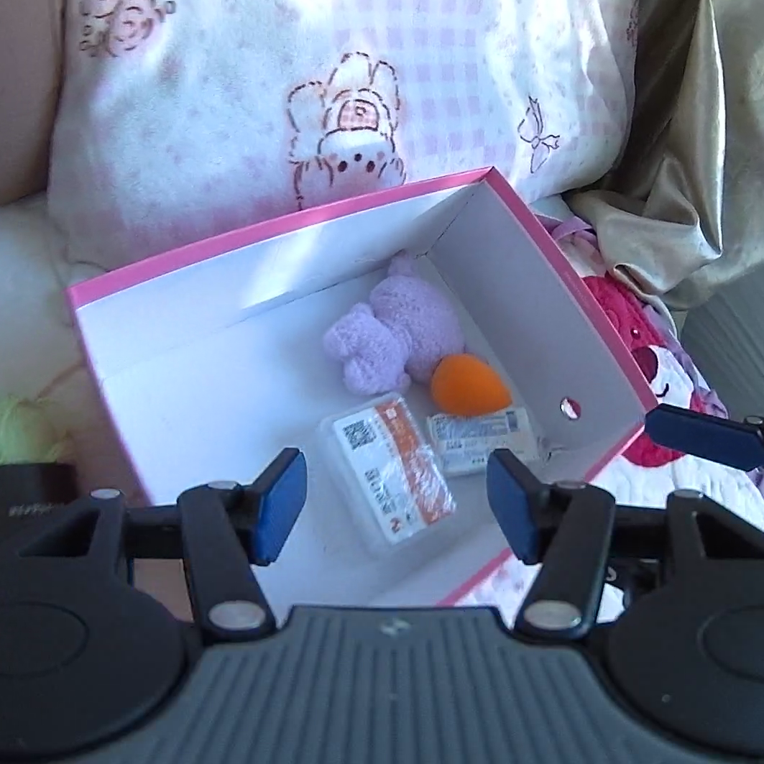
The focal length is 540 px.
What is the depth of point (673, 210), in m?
0.52
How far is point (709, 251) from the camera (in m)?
0.49
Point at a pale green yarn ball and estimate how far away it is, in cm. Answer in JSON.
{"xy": [4, 425], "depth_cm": 20.0}
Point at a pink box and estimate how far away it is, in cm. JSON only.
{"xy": [279, 225], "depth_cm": 27.0}
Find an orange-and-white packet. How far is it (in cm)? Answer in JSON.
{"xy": [394, 474], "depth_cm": 30.6}
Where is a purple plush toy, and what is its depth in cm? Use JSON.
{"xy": [394, 336], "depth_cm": 34.7}
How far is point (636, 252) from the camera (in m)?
0.50
